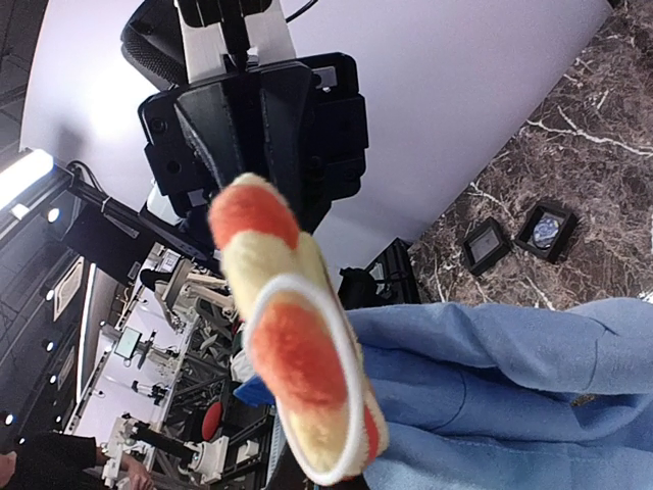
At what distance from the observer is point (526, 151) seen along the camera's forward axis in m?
0.499

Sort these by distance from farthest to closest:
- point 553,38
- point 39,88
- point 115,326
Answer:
point 115,326
point 39,88
point 553,38

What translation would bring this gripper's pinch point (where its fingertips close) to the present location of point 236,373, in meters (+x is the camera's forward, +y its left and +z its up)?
(0.749, 0.208, -0.275)

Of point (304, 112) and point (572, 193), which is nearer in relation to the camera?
point (304, 112)

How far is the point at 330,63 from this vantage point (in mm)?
144

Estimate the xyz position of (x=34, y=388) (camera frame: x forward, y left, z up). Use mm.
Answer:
(3362, 3810, -1920)

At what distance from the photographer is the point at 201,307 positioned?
2745mm

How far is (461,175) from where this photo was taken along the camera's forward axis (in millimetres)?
633

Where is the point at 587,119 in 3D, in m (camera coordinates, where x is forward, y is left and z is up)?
(0.392, -0.405, 0.189)

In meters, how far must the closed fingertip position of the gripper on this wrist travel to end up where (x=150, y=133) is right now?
0.127

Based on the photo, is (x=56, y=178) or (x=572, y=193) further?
(x=56, y=178)

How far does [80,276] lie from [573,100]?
5913 mm

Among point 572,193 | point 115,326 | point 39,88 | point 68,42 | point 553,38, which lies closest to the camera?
point 572,193

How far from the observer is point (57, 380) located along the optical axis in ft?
12.346

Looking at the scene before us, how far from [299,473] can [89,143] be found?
0.819 m

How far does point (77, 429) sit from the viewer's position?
91.42 inches

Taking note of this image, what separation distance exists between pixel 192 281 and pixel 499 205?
3.927ft

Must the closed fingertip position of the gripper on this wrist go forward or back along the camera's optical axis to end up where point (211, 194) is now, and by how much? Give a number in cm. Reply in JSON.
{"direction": "forward", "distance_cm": 6.8}

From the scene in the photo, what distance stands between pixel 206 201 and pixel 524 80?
2.012 feet

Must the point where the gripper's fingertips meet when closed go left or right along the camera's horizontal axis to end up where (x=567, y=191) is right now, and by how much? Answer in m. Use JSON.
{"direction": "right", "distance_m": 0.342}

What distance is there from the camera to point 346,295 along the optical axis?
532 mm

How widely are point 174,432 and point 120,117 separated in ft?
11.478

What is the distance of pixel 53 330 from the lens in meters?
3.929

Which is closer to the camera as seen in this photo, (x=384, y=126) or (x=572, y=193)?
(x=572, y=193)

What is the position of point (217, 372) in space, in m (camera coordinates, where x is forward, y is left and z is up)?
(3.415, 1.042, -1.326)

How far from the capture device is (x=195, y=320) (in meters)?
3.483

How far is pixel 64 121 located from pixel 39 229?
13.618 feet
